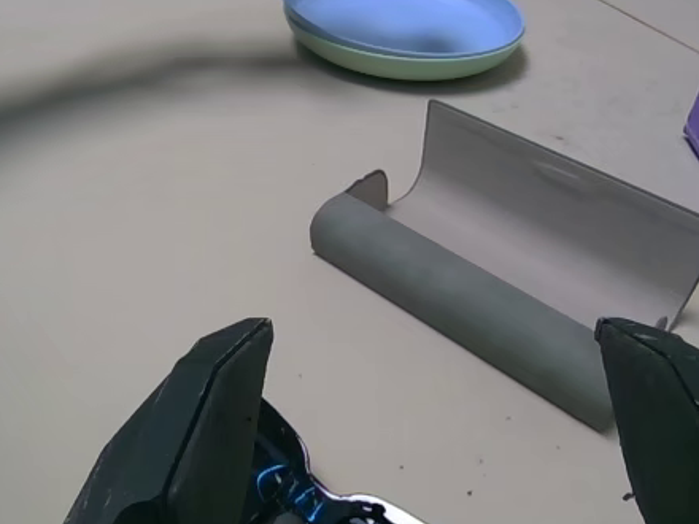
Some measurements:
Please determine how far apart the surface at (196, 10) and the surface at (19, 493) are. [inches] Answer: It comes to 17.3 inches.
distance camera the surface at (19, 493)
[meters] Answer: About 0.193 meters.
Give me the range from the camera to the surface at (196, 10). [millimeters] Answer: The surface at (196, 10) sits about 530 millimeters away.
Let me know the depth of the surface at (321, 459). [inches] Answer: Maybe 8.3 inches.
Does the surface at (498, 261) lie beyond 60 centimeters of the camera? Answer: Nope.
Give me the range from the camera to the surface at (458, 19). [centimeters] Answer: It's about 53.3 centimeters away.
